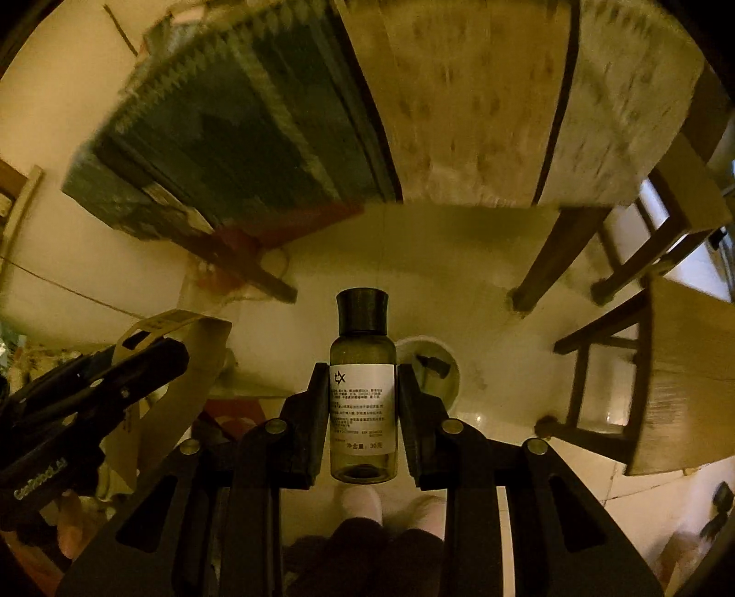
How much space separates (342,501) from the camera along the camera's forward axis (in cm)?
62.9

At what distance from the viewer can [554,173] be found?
0.180 metres

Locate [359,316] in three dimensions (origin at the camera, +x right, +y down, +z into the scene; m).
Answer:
(0.000, 0.005, 0.114)

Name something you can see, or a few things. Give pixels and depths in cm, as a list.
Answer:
- small dark bottle (363, 386): 10.2 cm
- round white bin (437, 363): 65.1 cm
- table (460, 115): 15.4 cm

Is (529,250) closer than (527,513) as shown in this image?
No

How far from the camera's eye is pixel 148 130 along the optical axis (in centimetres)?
16.8

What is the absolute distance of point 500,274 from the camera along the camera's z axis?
2.360 feet

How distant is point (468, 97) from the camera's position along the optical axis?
5.37 inches

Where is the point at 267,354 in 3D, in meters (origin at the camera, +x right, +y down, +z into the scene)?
(-0.295, 0.163, 0.867)

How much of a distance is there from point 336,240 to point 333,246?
0.078 feet

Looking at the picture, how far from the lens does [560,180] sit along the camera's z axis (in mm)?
185

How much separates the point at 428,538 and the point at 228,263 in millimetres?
802

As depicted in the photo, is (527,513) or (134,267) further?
(134,267)

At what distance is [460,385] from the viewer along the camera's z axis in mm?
520

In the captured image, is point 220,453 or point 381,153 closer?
point 220,453

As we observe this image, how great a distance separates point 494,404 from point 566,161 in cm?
62.4

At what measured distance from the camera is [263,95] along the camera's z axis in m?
0.151

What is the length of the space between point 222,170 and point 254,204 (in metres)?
0.066
